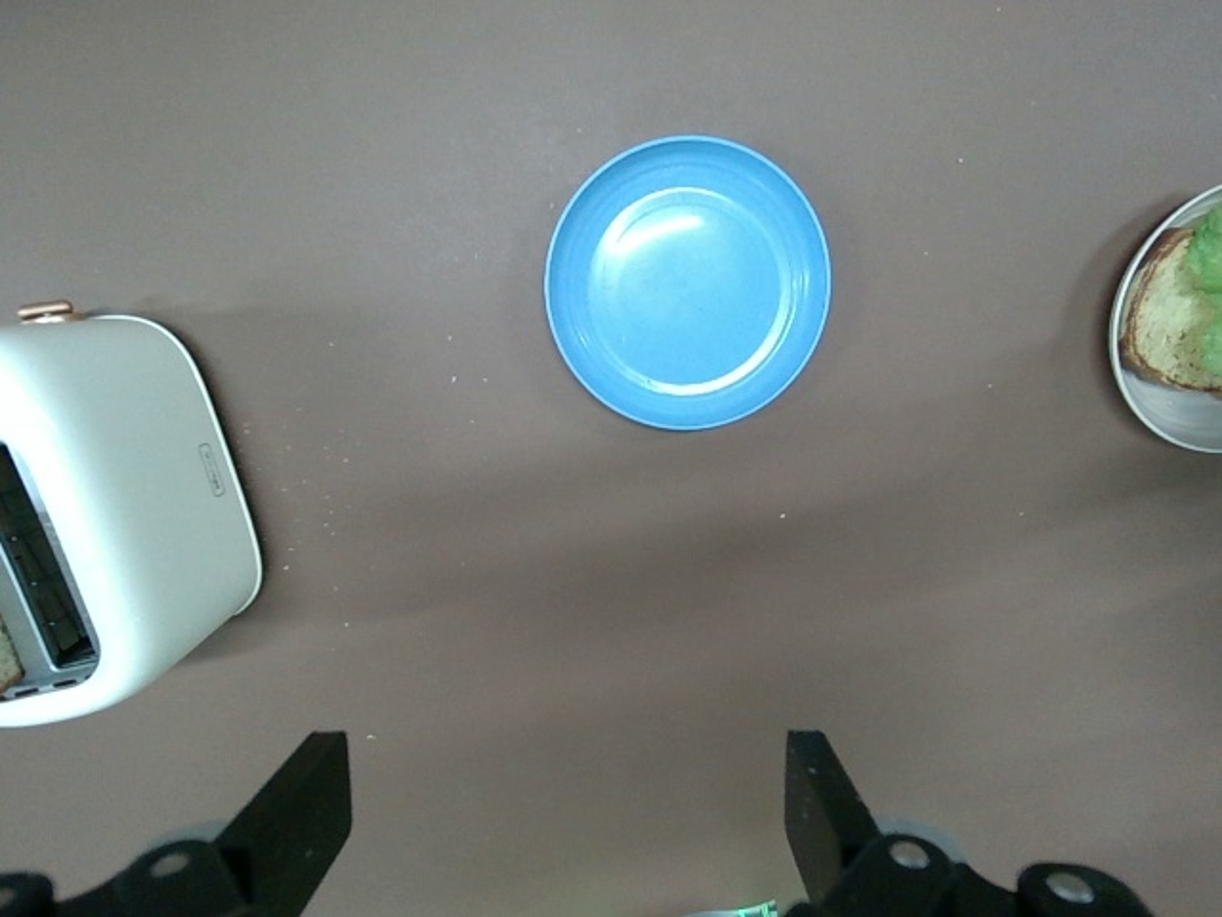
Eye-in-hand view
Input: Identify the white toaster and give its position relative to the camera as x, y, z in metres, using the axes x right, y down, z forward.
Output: -0.273, 0.048, 0.410
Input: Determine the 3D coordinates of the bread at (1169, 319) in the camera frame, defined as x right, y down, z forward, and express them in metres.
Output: 0.392, -0.104, 0.520
